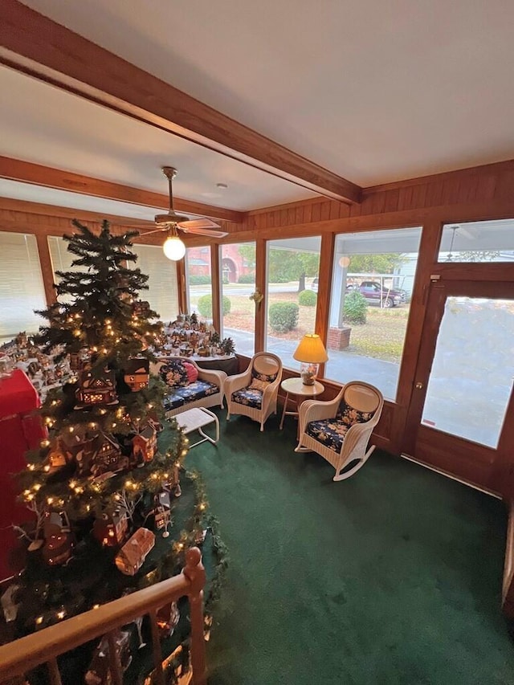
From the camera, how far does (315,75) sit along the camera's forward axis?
4.37ft

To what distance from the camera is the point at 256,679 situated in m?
1.43

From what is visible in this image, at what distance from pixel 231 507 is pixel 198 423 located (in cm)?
90

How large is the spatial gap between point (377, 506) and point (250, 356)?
286 centimetres

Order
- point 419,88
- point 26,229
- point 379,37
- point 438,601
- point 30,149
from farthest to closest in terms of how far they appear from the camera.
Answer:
point 26,229
point 30,149
point 438,601
point 419,88
point 379,37

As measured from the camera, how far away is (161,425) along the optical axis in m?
2.12

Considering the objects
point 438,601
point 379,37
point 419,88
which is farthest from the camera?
point 438,601

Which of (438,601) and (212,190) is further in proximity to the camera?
(212,190)

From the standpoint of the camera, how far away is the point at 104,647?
48.9 inches

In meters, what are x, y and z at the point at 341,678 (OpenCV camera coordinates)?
(0.44, 1.73, 1.44)

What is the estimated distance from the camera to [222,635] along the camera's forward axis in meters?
1.60

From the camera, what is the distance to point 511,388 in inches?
100

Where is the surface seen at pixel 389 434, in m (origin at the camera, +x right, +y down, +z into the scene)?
(1.55, 1.07, 3.28)

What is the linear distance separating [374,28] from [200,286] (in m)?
4.81

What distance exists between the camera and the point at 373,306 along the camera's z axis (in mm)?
3377

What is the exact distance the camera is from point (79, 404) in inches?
60.7

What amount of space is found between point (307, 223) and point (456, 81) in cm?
230

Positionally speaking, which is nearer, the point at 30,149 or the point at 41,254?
the point at 30,149

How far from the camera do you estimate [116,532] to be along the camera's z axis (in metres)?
1.61

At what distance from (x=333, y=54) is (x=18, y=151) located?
2.57 metres

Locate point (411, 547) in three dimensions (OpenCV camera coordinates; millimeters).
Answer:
(1191, 1578, 2160)

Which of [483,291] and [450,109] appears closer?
[450,109]

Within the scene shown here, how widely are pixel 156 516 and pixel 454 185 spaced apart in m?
3.58
